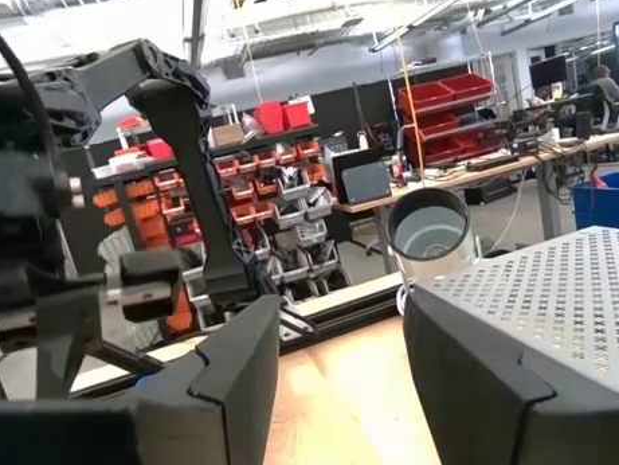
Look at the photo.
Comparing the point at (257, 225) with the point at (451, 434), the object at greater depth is the point at (257, 225).
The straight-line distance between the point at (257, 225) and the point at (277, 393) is one thousand eight hundred one millimetres.
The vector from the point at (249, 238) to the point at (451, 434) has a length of two thousand two hundred eighty-seven millimetres.
